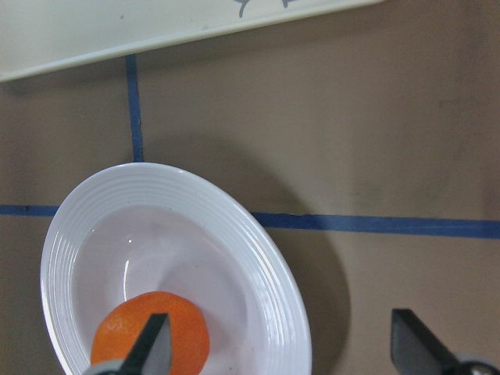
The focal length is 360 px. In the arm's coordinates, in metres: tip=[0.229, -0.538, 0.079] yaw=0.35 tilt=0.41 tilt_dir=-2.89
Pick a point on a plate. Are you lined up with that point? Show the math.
Plate: at (143, 226)
Going straight down, the gripper lands at: (320, 268)
Gap right in the picture ≈ -0.124 m
Gap up in the picture ≈ 0.024 m
Picture right, in the arm's axes = (cos(yaw), sin(yaw)) = (cos(0.35), sin(0.35)) = (0.939, 0.343)
Picture up, in the arm's axes = (-sin(yaw), cos(yaw)) = (-0.343, 0.939)
Move = gap right * picture right + gap up * picture up = -0.124 * (0.939, 0.343) + 0.024 * (-0.343, 0.939) = (-0.125, -0.020) m
New position = tip + move = (0.229, -0.538) + (-0.125, -0.020) = (0.104, -0.558) m
Length of the move = sqrt((-0.125)^2 + (-0.020)^2) = 0.127 m
Lined up (within 0.02 m)? 0.127 >= 0.02, so no
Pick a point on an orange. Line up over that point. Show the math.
Orange: at (117, 333)
Going straight down, the gripper lands at: (320, 268)
Gap right in the picture ≈ -0.110 m
Gap up in the picture ≈ -0.033 m
Picture right, in the arm's axes = (cos(yaw), sin(yaw)) = (cos(0.35), sin(0.35)) = (0.939, 0.343)
Picture up, in the arm's axes = (-sin(yaw), cos(yaw)) = (-0.343, 0.939)
Move = gap right * picture right + gap up * picture up = -0.110 * (0.939, 0.343) + (-0.033) * (-0.343, 0.939) = (-0.092, -0.069) m
New position = tip + move = (0.229, -0.538) + (-0.092, -0.069) = (0.137, -0.607) m
Length of the move = sqrt((-0.092)^2 + (-0.069)^2) = 0.115 m
Lined up to begin with (within 0.02 m)? 0.115 >= 0.02, so no
